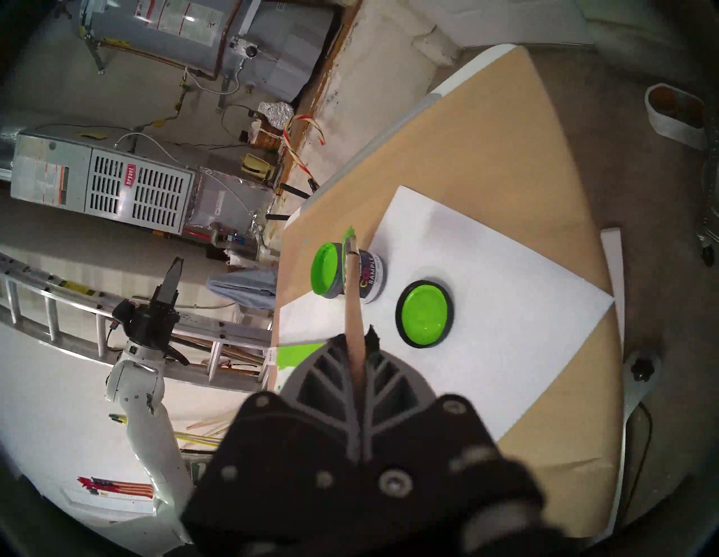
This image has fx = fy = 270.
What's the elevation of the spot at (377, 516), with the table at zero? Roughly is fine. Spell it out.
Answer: Twenty centimetres
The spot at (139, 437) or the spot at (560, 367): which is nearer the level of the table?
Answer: The spot at (560, 367)
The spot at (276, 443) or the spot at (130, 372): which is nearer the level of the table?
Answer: The spot at (276, 443)
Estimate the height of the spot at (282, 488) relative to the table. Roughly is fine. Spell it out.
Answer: Twenty-one centimetres
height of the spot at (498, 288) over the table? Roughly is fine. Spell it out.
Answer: Zero centimetres
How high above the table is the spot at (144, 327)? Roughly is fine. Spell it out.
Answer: Twenty-seven centimetres
